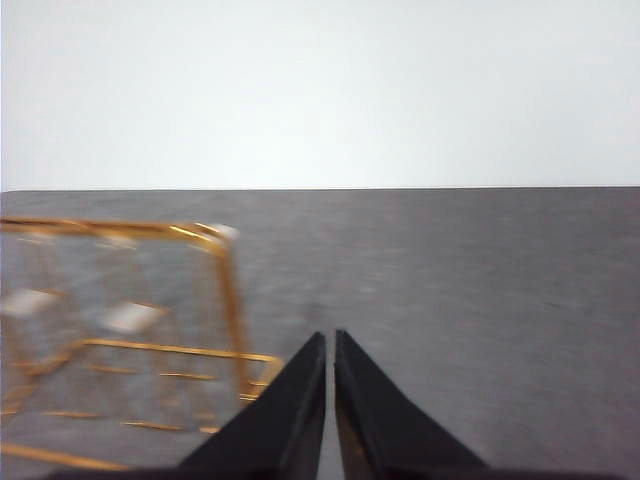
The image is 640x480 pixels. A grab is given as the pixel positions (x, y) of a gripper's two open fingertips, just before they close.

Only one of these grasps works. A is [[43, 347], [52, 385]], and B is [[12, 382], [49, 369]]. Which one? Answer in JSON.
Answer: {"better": "B", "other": "slips"}

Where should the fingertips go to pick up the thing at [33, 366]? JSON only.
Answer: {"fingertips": [[11, 380], [48, 367]]}

